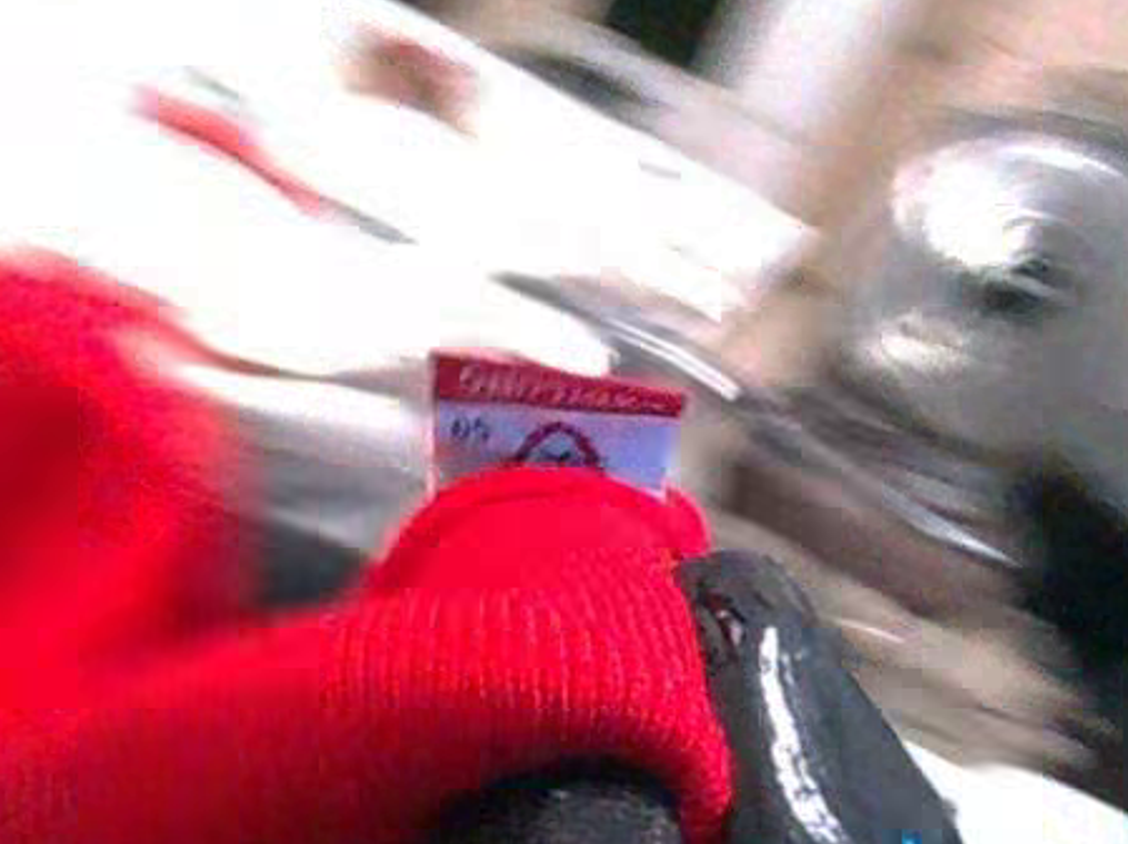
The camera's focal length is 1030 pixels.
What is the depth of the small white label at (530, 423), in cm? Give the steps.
Actual size ≈ 2.6 cm
Edges: (436, 420), (679, 428)
Apparent size = √((679 − 436)² + (428 − 420)²) = 243 px
Distance = focal length × actual size ÷ apparent size = 1030 × 2.6 ÷ 243 = 11.0 cm
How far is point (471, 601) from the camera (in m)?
0.063
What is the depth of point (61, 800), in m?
0.068
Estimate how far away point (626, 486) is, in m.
0.103
